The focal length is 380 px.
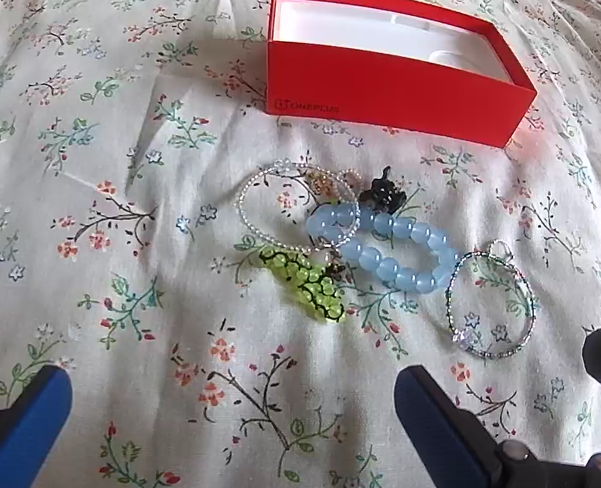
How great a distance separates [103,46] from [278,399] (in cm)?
30.0

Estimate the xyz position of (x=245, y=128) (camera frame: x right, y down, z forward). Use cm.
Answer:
(-3.2, -7.1, 22.8)

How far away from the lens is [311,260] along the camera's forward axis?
19.3 cm

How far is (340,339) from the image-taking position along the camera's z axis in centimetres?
17.3

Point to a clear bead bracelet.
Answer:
(278,205)

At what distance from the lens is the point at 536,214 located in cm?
22.2

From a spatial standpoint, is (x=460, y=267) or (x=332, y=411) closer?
(x=332, y=411)

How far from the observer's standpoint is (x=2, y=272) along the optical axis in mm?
160

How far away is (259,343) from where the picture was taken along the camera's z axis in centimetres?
16.7

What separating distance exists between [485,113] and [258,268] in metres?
0.183

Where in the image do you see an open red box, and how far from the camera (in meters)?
[396, 103], 0.228 meters

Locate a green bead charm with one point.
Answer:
(302, 283)

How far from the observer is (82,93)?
9.06 inches

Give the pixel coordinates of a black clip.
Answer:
(383, 190)

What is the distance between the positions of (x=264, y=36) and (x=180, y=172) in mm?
159

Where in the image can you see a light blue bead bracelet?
(389, 249)

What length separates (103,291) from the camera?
168 millimetres

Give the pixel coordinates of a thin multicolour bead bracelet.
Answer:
(489, 305)

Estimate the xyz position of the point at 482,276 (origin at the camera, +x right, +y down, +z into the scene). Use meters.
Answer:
(0.104, 0.017, 0.201)

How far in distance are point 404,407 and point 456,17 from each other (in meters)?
0.286

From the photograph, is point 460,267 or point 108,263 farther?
point 460,267

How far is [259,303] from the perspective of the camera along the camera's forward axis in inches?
6.98
